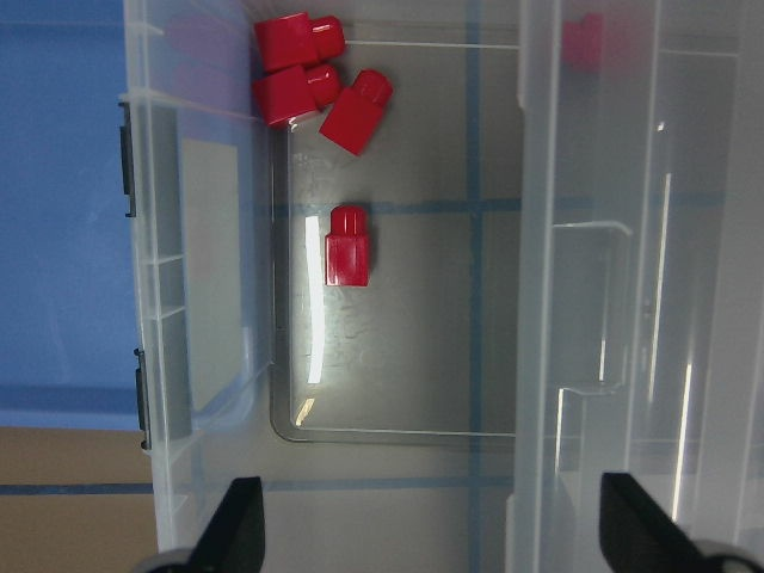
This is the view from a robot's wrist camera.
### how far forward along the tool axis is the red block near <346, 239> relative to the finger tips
0.24 m

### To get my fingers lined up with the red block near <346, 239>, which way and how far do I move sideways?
left 0.04 m

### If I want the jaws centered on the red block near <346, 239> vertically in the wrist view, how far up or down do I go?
up 0.07 m

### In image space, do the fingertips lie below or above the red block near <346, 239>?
below

